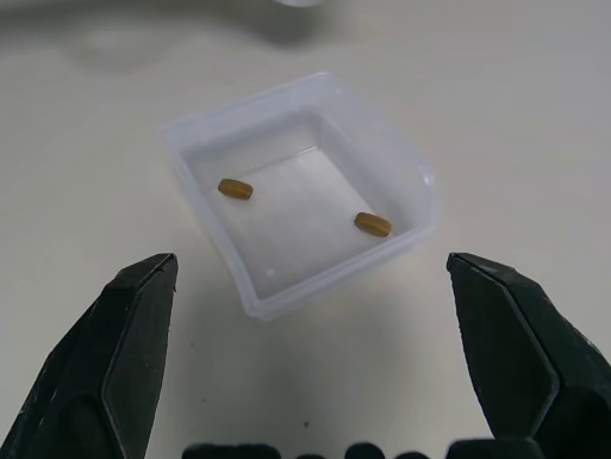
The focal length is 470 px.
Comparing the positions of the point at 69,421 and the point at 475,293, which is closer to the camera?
the point at 69,421

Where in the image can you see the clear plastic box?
(301,188)

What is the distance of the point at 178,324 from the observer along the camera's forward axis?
21.1 cm

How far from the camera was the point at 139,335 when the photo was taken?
0.301 feet

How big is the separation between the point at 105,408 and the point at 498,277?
8.2cm

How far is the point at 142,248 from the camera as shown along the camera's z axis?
226 mm

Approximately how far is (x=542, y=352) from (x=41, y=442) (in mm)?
83

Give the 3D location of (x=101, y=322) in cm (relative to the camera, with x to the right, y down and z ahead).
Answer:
(-3.9, 1.8, 8.6)

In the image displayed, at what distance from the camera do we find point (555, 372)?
8.0 cm

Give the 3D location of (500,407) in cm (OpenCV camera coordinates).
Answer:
(3.9, 3.6, 9.5)

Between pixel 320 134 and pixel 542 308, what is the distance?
20.5cm

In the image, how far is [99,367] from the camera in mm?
76

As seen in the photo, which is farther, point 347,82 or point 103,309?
point 347,82

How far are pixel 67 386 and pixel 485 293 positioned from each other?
8.6 cm

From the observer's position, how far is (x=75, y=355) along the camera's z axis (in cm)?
7.9

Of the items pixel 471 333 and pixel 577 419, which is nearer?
pixel 577 419

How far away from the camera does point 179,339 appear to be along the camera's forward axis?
0.208m

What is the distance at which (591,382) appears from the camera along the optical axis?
7.7cm
